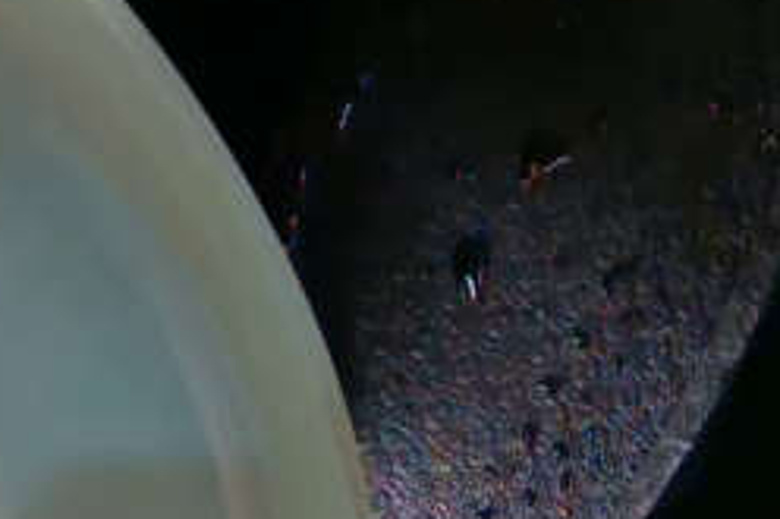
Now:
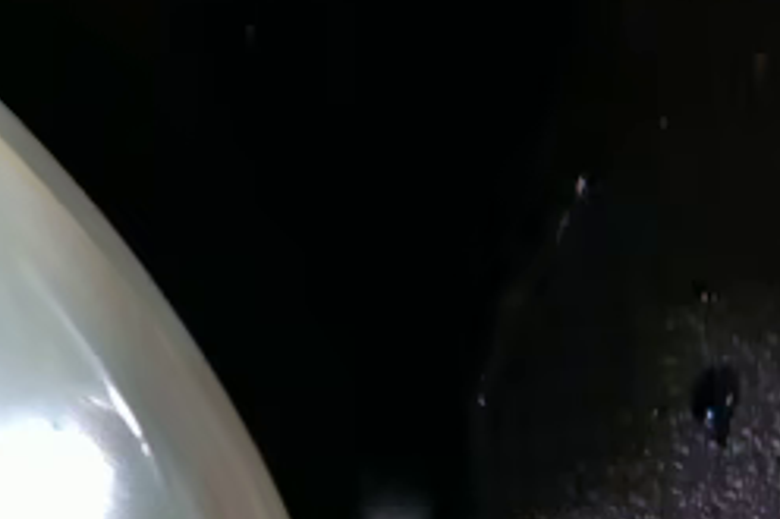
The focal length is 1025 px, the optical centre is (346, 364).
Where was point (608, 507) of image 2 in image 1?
[391, 361]
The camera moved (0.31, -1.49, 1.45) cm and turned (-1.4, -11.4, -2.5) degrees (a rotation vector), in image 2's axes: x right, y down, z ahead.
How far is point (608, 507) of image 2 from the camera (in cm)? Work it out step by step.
Same point in image 1: (391, 361)
Lens distortion: small
With the camera's turn undone = (391, 361) rotated by (1.4, 11.4, 2.5) degrees = (601, 342)
Disparity in y = 342 − 507 = -165 px
Pixels from centre = 342 − 364 = -22 px
Depth = (focal length × move down − pixels from centre × move ahead) ÷ disparity = (1025 × (-1.49) − (-22) × 1.45) ÷ (-165) = (-1527.25 − (-31.9)) ÷ (-165) = -1495.35 ÷ (-165) = 9.1 cm
